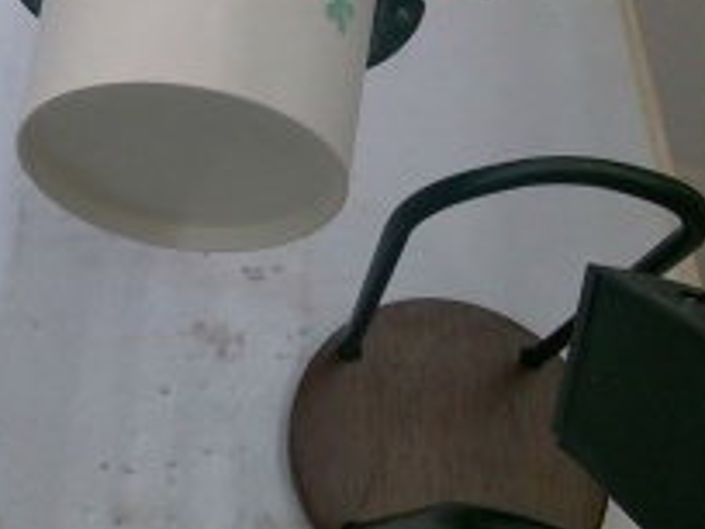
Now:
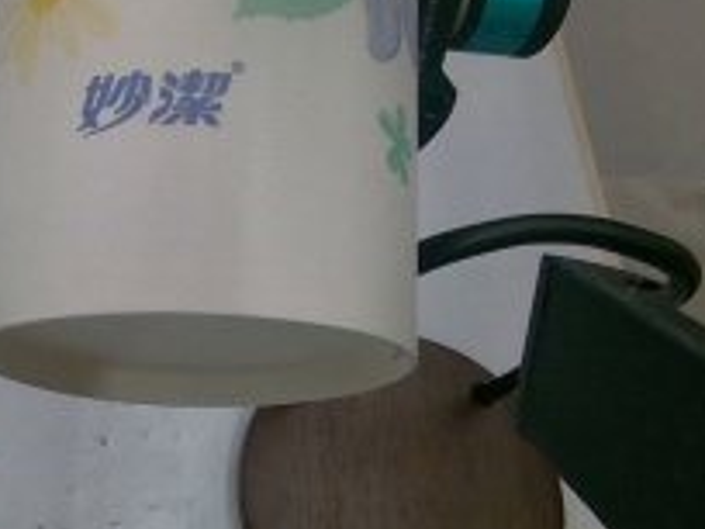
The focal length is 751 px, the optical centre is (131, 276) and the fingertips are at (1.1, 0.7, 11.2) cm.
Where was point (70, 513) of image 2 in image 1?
[132, 453]
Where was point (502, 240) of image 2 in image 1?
[516, 179]
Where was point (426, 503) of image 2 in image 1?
[469, 458]
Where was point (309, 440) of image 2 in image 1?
[357, 395]
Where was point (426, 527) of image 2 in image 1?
[468, 481]
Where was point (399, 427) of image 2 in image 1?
[445, 386]
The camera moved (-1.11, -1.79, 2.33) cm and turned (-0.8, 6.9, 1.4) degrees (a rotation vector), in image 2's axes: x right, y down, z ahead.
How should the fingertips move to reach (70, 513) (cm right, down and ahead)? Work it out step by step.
Same point in image 1: (132, 453)
Lens distortion: small
Corrected for the turn = (132, 453) rotated by (0.8, -6.9, -1.4) degrees = (46, 444)
Parallax in y = 444 − 513 = -69 px
Pixels from centre = 444 − 276 = 168 px
Depth = (focal length × move down − pixels from centre × move ahead) ÷ parallax = (751 × (-1.79) − 168 × 2.33) ÷ (-69) = (-1344.29 − 391.44) ÷ (-69) = -1735.73 ÷ (-69) = 25.2 cm
Right of the camera = (x − centre x) × depth ÷ focal length = (70 − 131) × 25.2 ÷ 751 = -2.0 cm
Down from the camera = (y − centre y) × depth ÷ focal length = (513 − 276) × 25.2 ÷ 751 = 8.0 cm
Offset = (right, down, depth) − fingertips = (-2.0, 8.0, 25.2) − (1.1, 0.7, 11.2) = (-3.1, 7.3, 14.0) cm
Would closing now pinch that exact spot? no
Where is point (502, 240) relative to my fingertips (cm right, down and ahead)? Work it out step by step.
Same point in image 1: (516, 179)
Lens distortion: small
Corrected for the turn = (516, 179) rotated by (0.8, -6.9, -1.4) degrees = (406, 166)
Parallax in x = 406 − 502 = -96 px
Pixels from centre = 406 − 131 = 275 px
Depth = (focal length × move right − pixels from centre × move ahead) ÷ parallax = (751 × (-1.11) − 275 × 2.33) ÷ (-96) = (-833.61 − 640.75) ÷ (-96) = -1474.36 ÷ (-96) = 15.4 cm
Right of the camera = (x − centre x) × depth ÷ focal length = (502 − 131) × 15.4 ÷ 751 = 7.6 cm
Down from the camera = (y − centre y) × depth ÷ focal length = (240 − 276) × 15.4 ÷ 751 = -0.7 cm
Offset = (right, down, depth) − fingertips = (7.6, -0.7, 15.4) − (1.1, 0.7, 11.2) = (6.5, -1.4, 4.2) cm
Would closing now pinch that exact spot? no
